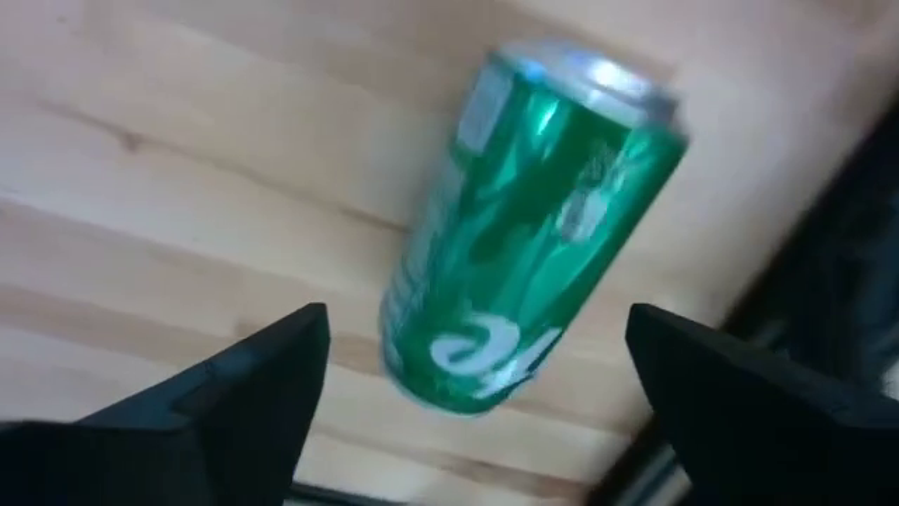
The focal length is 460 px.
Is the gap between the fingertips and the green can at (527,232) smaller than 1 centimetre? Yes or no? No.
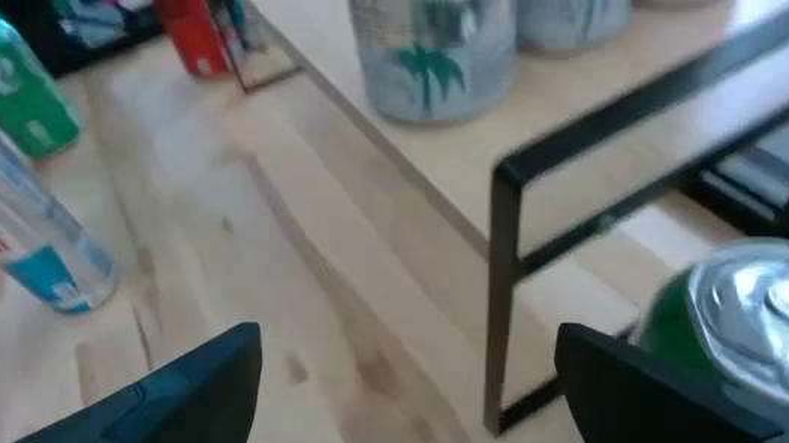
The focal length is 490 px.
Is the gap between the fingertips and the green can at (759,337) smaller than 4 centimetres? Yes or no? No.
